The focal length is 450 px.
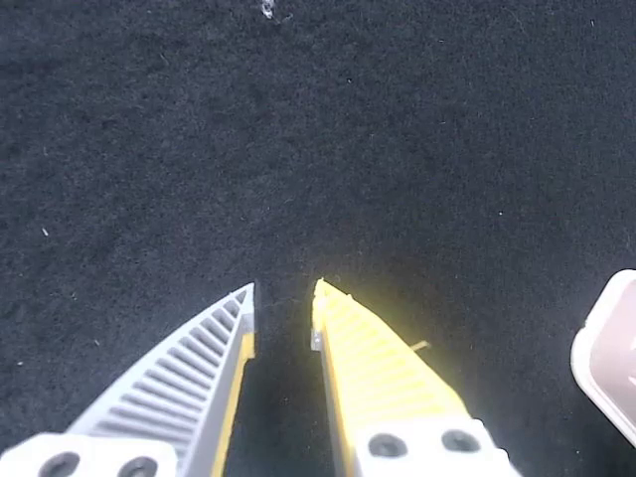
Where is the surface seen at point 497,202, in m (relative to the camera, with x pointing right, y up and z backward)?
(0.092, 0.015, -0.218)

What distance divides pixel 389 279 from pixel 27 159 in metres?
0.143

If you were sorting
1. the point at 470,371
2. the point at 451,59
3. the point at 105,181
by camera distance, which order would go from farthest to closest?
the point at 451,59 > the point at 470,371 > the point at 105,181

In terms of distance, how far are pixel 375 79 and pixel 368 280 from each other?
0.300ft

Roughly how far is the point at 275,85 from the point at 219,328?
11.1 cm

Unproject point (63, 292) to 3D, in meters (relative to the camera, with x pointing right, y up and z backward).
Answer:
(-0.082, -0.020, -0.152)

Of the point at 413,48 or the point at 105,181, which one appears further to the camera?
the point at 413,48

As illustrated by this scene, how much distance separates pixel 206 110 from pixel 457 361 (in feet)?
0.489

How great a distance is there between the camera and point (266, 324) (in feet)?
0.565

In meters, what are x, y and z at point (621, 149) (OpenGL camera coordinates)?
(0.175, 0.046, -0.251)

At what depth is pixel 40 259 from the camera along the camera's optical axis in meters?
0.152

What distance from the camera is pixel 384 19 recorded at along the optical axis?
212 millimetres

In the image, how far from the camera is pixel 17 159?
0.506ft

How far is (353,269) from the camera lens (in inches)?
7.36

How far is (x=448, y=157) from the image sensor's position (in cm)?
21.2

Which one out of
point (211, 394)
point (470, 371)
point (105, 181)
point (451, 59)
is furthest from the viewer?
point (451, 59)

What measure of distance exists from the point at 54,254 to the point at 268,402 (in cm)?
9.2

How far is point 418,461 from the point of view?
0.236 feet

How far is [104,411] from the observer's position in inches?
3.43

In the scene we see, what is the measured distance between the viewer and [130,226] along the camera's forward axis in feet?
0.532

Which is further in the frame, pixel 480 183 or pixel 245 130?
pixel 480 183

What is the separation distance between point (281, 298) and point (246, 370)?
2.9 centimetres
